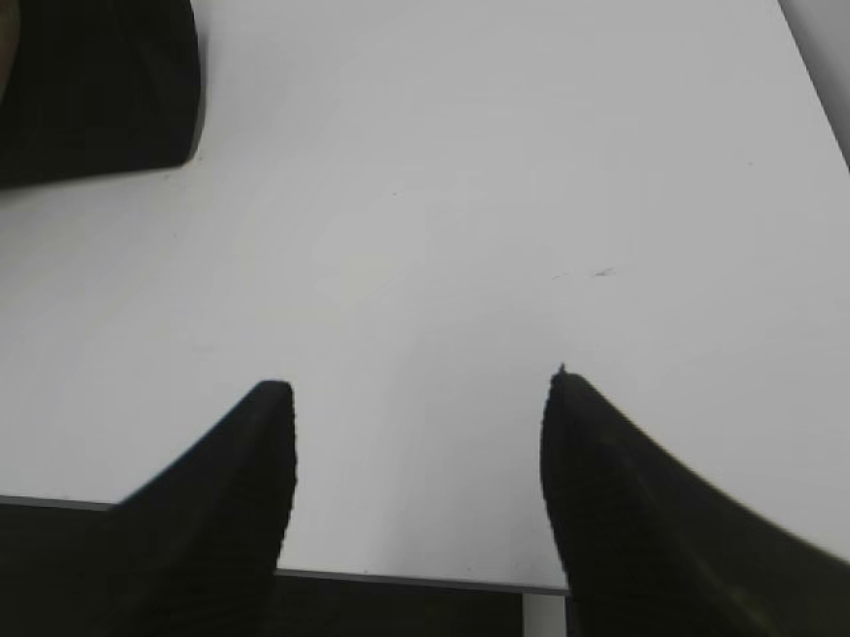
**Question:** Is the bag @ (93, 86) on the left or right of the gripper as seen in the photo?
1. right
2. left
**Answer:** 2

**Question:** Looking at this photo, what's the depth of the bag @ (93, 86)?
1. 379 mm
2. 585 mm
3. 1396 mm
4. 904 mm
**Answer:** 1

**Question:** As viewed from the wrist camera, by how much is the bag @ (93, 86) above or below the gripper's line?
1. up 25 mm
2. down 25 mm
**Answer:** 1

